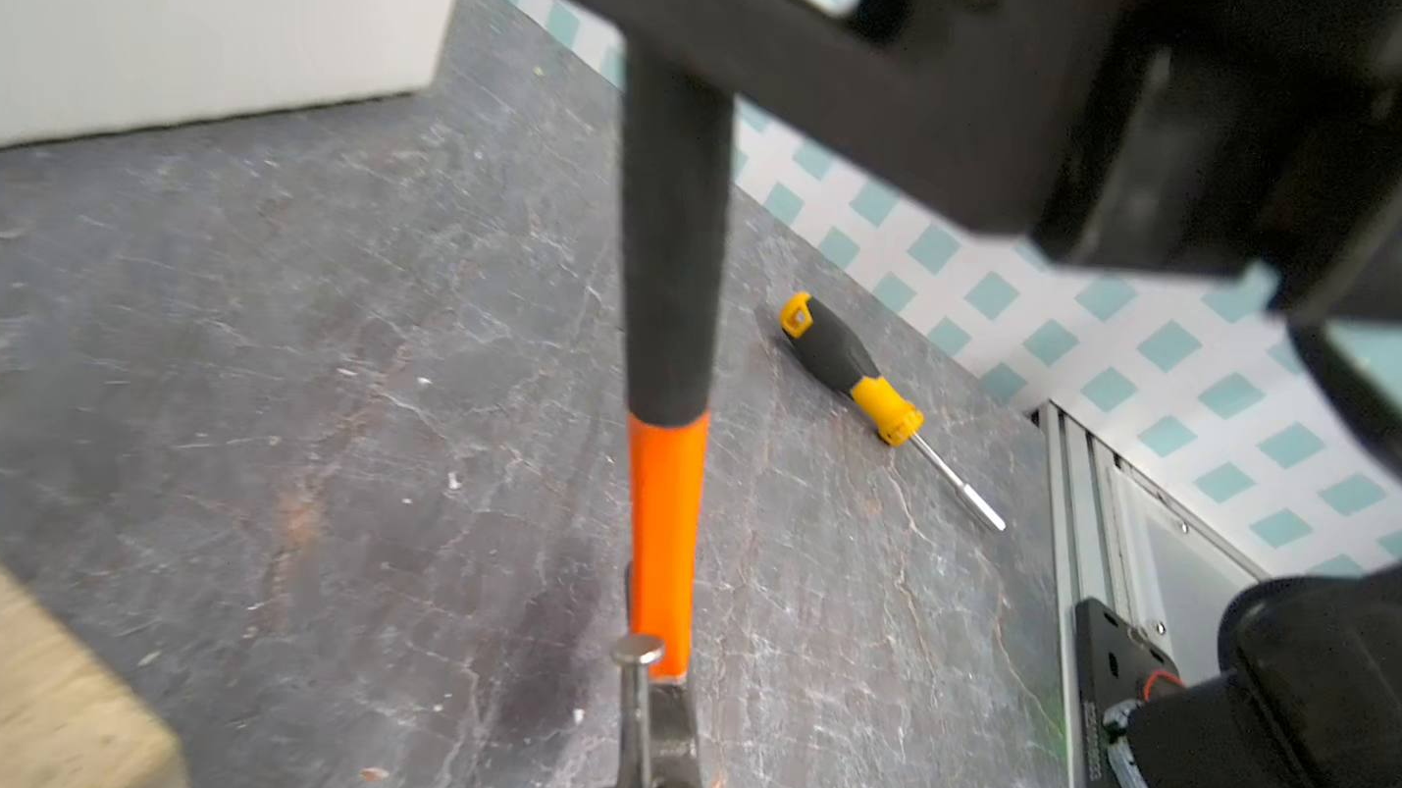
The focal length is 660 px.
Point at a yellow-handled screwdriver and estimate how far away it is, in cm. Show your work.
Pixel: (825, 341)
Edge pixels: (785, 305), (1005, 525)
Size in the image = sqrt((1005 - 785)**2 + (525 - 305)**2) = 311 px
Real size ~ 18.4 cm
Depth = focal length * real size / size in the image = 660 * 18.4 / 311 = 39.0 cm
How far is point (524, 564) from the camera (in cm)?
25.0
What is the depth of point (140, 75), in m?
0.25
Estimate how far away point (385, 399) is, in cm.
26.3
